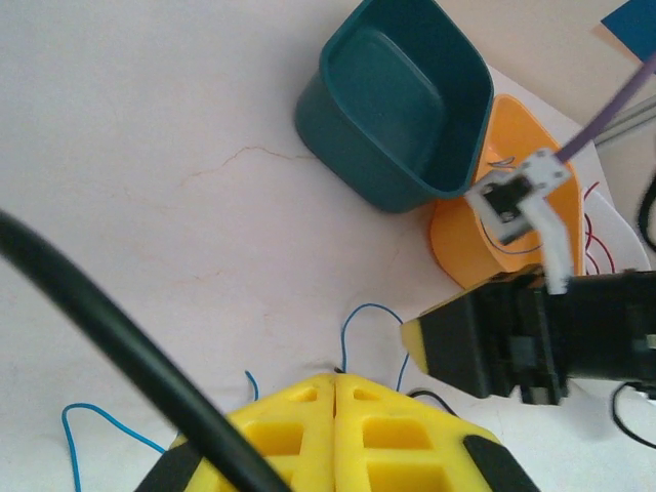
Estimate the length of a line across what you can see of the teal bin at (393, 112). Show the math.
Actual size: about 16.4 cm
Edge pixels: (330, 40), (474, 166)
Apparent size = sqrt((474 - 330)^2 + (166 - 40)^2) = 191 px
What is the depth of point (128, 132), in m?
0.259
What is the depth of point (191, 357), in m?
0.236
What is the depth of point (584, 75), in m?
0.662
